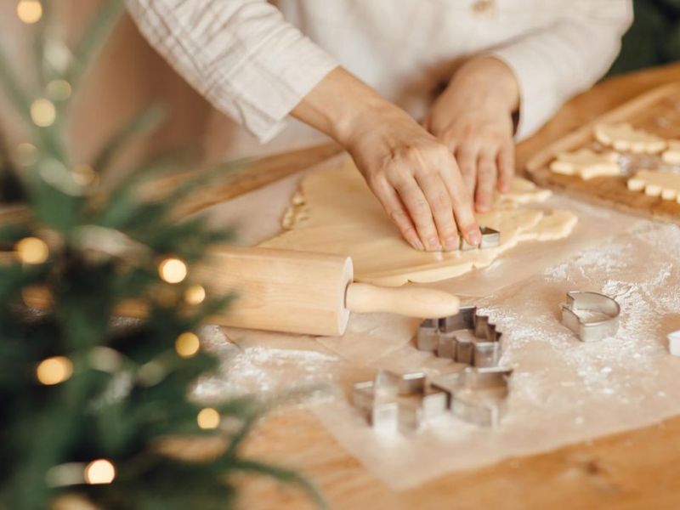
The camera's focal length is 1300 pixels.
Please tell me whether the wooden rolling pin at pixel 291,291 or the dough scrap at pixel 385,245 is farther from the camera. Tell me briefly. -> The dough scrap, by depth.
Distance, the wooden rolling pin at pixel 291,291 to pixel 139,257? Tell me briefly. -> Approximately 23.4 cm.
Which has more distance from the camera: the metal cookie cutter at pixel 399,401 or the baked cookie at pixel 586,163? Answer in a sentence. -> It would be the baked cookie.
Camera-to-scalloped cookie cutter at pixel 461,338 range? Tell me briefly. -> About 95.3 cm.
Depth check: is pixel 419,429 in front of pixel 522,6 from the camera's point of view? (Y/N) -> Y
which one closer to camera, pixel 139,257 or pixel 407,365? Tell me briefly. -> Looks like pixel 139,257.
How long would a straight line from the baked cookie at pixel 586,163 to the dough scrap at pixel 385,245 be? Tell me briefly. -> About 25.9 cm, straight-line.
